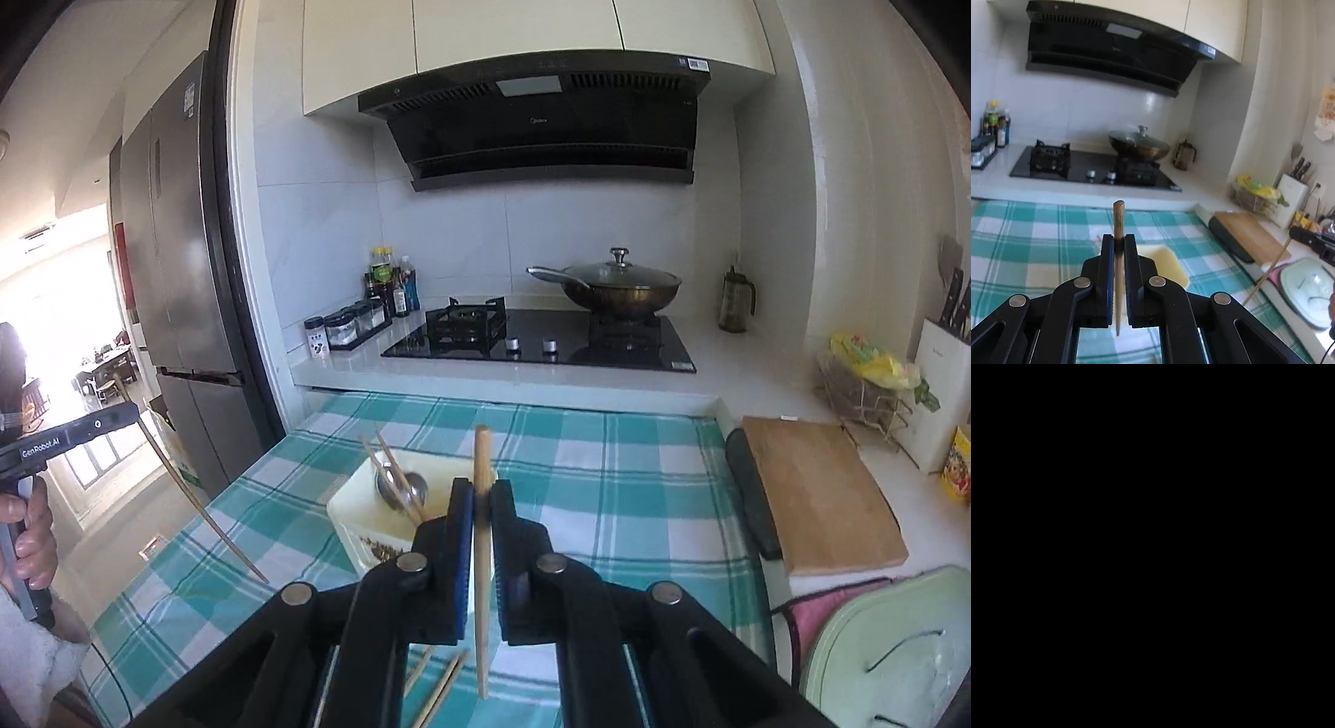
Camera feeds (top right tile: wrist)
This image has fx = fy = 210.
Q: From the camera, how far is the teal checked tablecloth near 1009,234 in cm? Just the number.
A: 47.0
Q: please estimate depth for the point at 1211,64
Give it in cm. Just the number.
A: 117.5
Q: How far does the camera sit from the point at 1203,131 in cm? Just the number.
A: 125.7
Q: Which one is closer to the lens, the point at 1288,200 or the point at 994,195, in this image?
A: point at 994,195
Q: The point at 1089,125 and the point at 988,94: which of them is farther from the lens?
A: point at 1089,125
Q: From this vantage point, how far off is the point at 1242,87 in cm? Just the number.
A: 96.7
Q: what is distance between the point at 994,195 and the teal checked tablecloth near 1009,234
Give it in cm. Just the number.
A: 19.7
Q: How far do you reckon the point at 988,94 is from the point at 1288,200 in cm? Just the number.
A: 163.1
